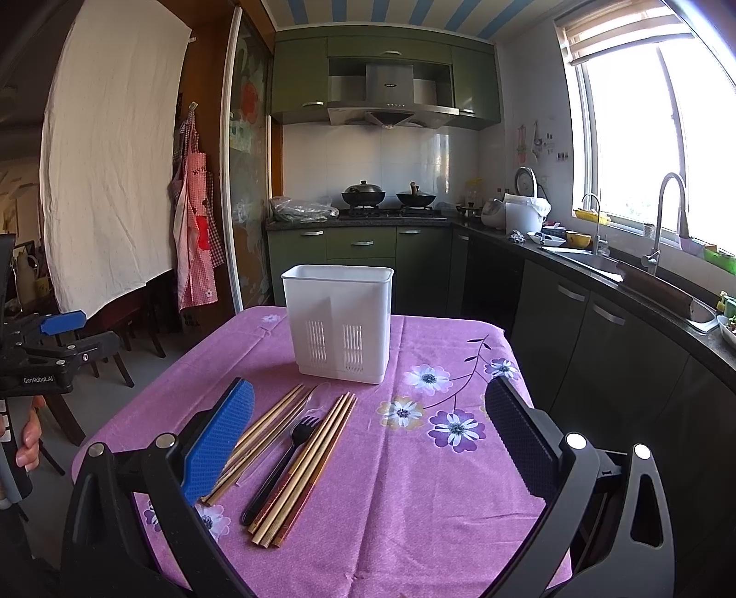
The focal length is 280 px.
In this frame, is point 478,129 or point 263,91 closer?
point 263,91

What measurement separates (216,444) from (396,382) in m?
0.352

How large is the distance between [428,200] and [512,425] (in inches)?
83.99

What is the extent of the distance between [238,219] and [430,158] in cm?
169.4

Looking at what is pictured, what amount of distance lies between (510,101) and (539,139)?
0.495 meters

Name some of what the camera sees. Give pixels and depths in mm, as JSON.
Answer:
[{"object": "black fork", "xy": [283, 460], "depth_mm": 270}]

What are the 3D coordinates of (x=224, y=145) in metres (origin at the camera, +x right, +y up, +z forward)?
(-0.670, 0.750, 1.074)

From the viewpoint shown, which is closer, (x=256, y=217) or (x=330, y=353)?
(x=330, y=353)

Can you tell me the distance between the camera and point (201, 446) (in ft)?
0.225

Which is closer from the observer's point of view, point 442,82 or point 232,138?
point 232,138

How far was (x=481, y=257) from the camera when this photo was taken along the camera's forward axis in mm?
1460

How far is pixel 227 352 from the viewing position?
482 mm

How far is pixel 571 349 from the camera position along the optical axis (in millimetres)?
751

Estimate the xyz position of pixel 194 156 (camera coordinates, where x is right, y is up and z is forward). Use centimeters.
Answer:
(-84.3, 72.6, 107.2)

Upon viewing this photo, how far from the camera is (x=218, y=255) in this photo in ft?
4.181

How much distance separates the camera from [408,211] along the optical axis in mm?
2043

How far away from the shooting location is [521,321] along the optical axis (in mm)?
1089

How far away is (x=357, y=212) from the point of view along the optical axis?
204.4 centimetres
